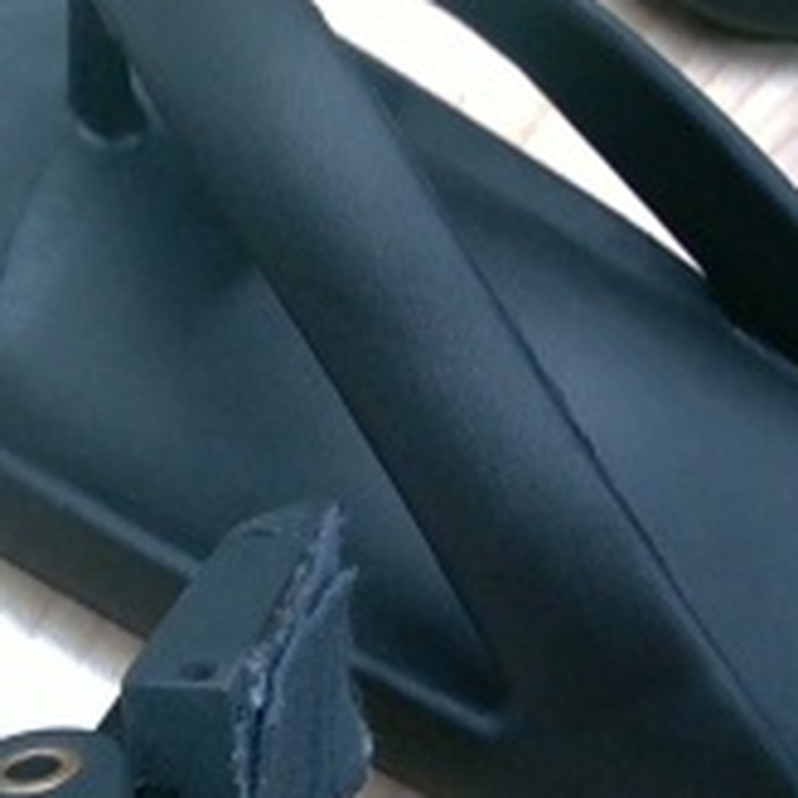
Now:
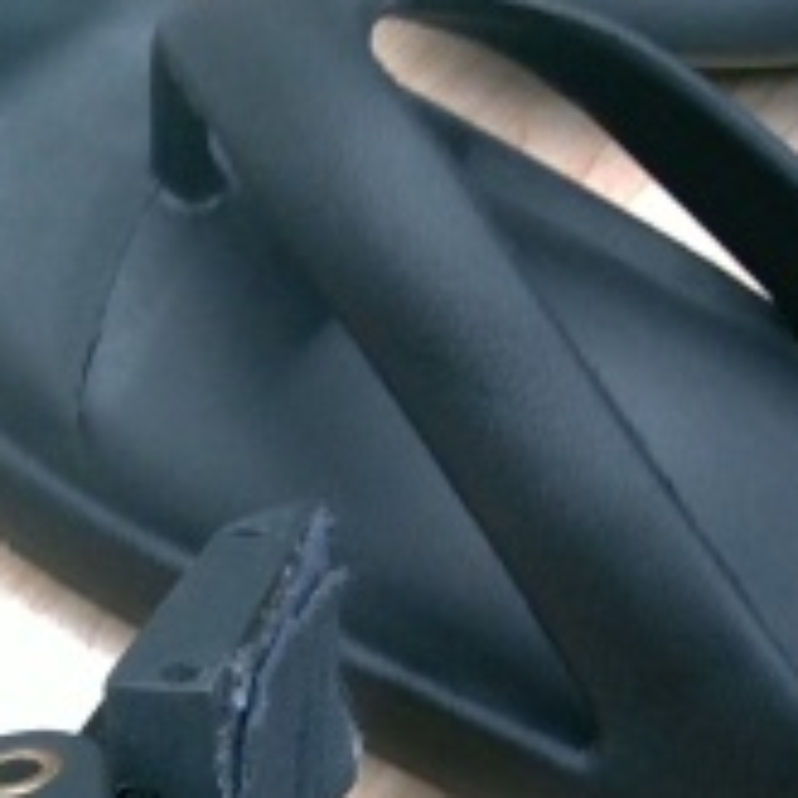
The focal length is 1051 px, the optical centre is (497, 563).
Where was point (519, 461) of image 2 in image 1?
[435, 413]
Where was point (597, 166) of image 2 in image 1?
[537, 130]
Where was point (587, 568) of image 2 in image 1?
[501, 526]
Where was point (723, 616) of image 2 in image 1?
[637, 580]
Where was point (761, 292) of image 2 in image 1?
[690, 262]
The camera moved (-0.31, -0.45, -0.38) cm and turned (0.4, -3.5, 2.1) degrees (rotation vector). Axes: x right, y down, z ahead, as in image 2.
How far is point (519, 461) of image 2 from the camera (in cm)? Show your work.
Same point in image 1: (435, 413)
Lens distortion: small
Corrected for the turn = (435, 413) rotated by (-0.4, 3.5, -2.1) degrees = (494, 422)
Shift in y = 422 - 461 = -39 px
Pixels from centre = 422 - 563 = -141 px
Depth = (focal length * move down - pixels from centre * move ahead) / shift = (1051 * (-0.45) - (-141) * (-0.38)) / (-39) = (-472.95 - 53.58) / (-39) = -526.53 / (-39) = 13.5 cm
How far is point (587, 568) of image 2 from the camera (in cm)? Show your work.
Same point in image 1: (501, 526)
Lens distortion: small
Corrected for the turn = (501, 526) rotated by (-0.4, 3.5, -2.1) degrees = (564, 532)
Shift in y = 532 - 568 = -36 px
Pixels from centre = 532 - 563 = -31 px
Depth = (focal length * move down - pixels from centre * move ahead) / shift = (1051 * (-0.45) - (-31) * (-0.38)) / (-36) = (-472.95 - 11.78) / (-36) = -484.73 / (-36) = 13.5 cm
